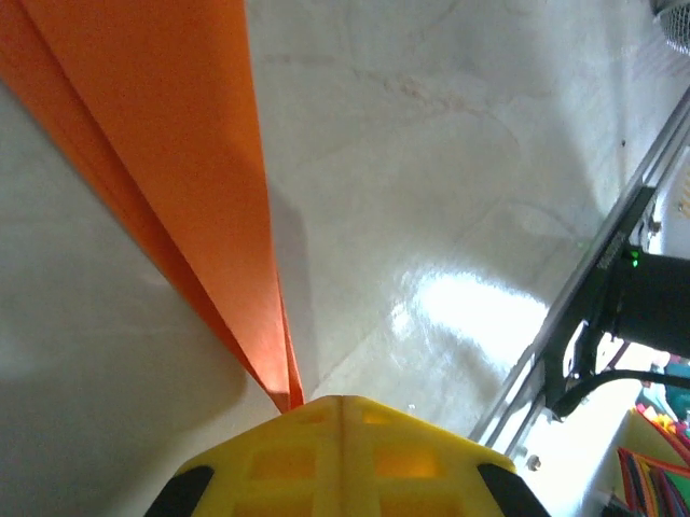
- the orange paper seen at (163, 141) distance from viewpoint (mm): 62
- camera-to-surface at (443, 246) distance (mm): 130
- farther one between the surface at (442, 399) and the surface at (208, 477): surface at (442, 399)
